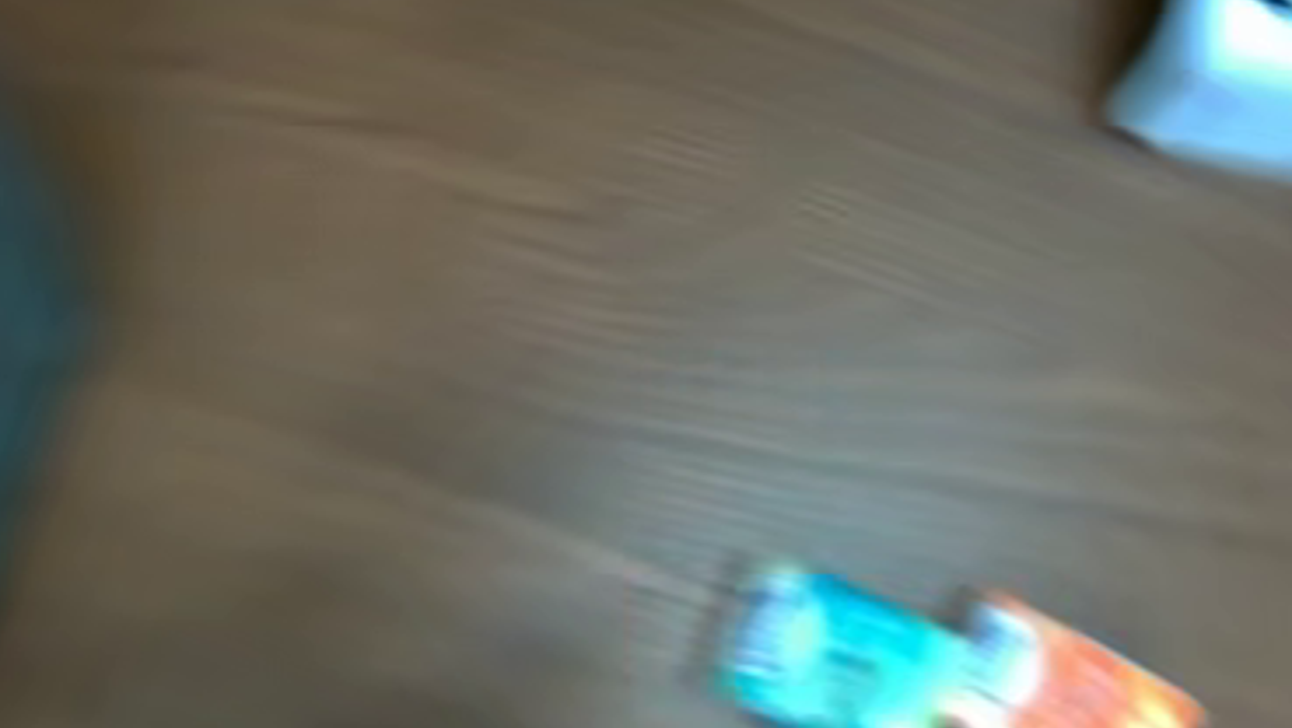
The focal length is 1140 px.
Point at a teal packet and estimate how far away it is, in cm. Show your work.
Position in the image: (845, 666)
Opposite edges: (736, 621), (937, 712)
Size in the image = sqrt((937 - 736)^2 + (712 - 621)^2) = 221 px
True size: about 7.4 cm
Distance = focal length * true size / size in the image = 1140 * 7.4 / 221 = 38.2 cm
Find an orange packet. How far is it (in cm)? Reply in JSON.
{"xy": [1062, 705], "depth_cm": 39.2}
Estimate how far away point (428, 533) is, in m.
0.411
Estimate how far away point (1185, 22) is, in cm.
38.7
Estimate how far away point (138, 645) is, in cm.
40.1
